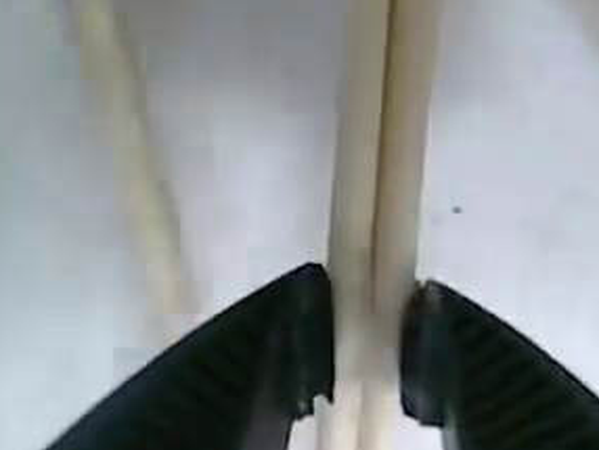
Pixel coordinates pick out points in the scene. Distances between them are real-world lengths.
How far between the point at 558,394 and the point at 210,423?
0.04 meters

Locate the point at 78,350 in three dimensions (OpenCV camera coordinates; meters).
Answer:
(-0.037, 0.021, 0.168)

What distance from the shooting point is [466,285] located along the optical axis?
0.552 ft

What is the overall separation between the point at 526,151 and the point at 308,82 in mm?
40

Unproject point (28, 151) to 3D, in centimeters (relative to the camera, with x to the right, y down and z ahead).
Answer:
(-4.4, -1.2, 15.9)

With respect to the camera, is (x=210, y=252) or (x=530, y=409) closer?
(x=530, y=409)

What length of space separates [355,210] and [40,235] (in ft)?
0.17

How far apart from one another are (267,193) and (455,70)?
39 mm

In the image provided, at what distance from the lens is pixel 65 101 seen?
15.8cm

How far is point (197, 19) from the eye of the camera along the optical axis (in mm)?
155

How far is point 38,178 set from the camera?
0.16m

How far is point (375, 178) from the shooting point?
15.7cm

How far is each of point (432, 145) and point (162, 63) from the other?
0.156 feet

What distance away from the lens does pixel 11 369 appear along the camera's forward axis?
0.551 ft

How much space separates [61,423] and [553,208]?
0.305 ft

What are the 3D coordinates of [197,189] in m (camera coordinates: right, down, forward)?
(-0.017, -0.006, 0.162)

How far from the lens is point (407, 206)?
0.524ft

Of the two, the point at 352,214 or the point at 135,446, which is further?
the point at 352,214

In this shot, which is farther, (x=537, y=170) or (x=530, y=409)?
(x=537, y=170)

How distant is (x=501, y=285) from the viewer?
0.552 ft

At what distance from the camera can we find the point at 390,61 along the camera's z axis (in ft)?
0.51
